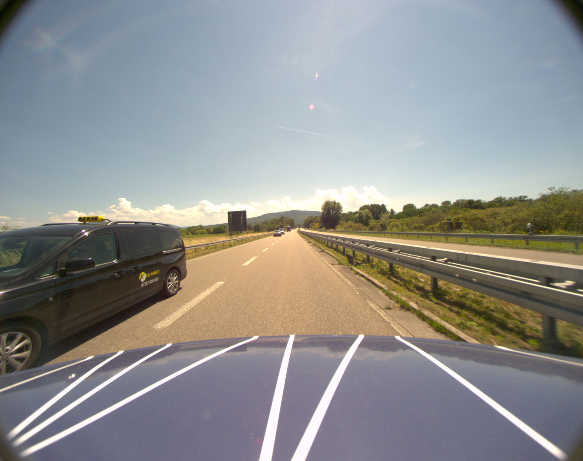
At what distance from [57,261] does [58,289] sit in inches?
70.7

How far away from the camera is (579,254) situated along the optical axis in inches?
352

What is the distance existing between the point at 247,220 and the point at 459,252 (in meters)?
29.5

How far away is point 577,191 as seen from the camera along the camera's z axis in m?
21.3

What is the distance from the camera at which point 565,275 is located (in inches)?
240

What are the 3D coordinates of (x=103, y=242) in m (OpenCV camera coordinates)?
(-3.22, 0.17, 3.48)

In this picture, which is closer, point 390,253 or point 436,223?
point 390,253

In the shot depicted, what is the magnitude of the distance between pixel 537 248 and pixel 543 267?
526 cm

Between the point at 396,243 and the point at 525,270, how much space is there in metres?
11.6

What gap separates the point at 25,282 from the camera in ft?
8.76

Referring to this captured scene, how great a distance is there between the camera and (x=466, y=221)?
3076 cm

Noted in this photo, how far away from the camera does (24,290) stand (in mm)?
2452

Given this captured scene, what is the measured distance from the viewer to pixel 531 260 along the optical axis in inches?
328

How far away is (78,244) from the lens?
3262 mm

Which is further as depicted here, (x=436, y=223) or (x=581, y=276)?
(x=436, y=223)

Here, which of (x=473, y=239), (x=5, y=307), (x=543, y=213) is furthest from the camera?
(x=543, y=213)

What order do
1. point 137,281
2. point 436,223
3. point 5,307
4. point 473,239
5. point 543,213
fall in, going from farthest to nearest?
point 436,223
point 543,213
point 473,239
point 137,281
point 5,307

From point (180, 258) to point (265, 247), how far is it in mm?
13938

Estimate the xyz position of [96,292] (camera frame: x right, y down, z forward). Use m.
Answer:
(-2.97, 0.90, 3.10)

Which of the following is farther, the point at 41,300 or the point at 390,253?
the point at 390,253

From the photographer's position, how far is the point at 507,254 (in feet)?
33.3

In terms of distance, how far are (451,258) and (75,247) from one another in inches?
494

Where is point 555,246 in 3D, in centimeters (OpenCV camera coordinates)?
(1468, 75, 1142)
